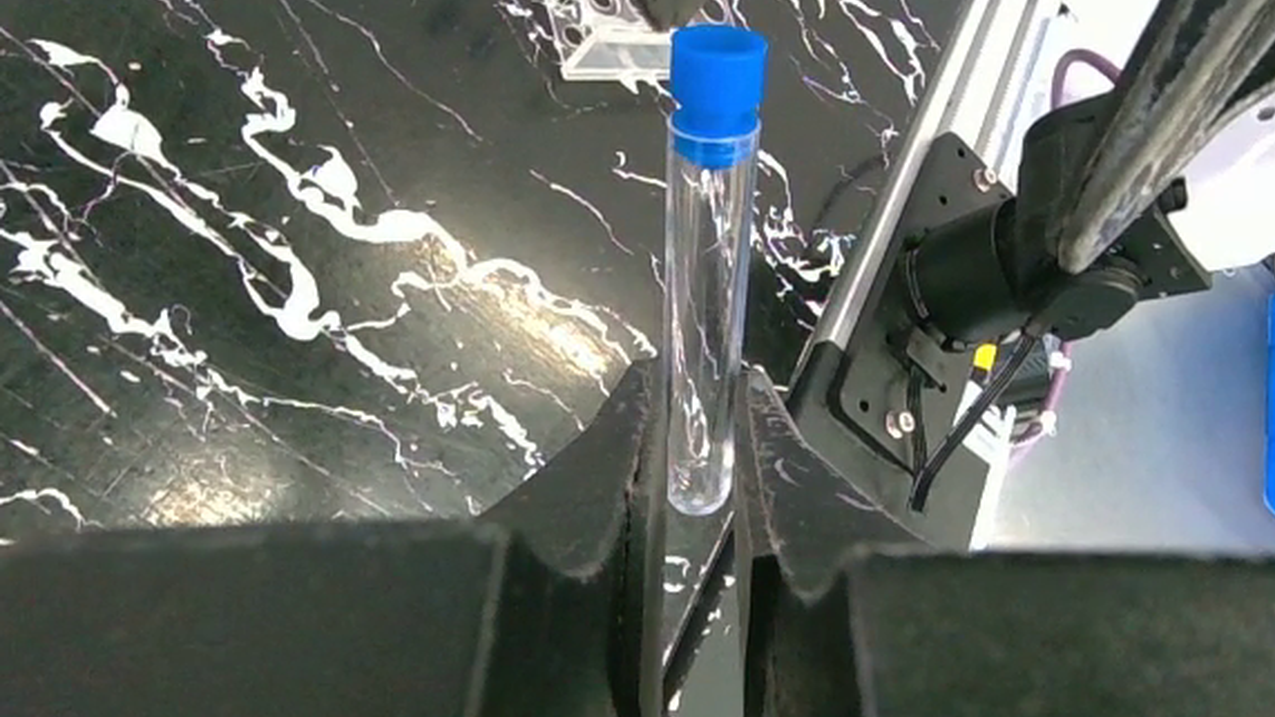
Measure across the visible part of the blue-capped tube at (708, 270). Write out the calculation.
True size ≈ 1.3 cm
Endpoints: (666, 267), (746, 273)
Apparent size = √((746 − 666)² + (273 − 267)²) = 80 px
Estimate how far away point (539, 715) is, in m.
0.05
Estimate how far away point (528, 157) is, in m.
0.35
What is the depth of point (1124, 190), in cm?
10.1
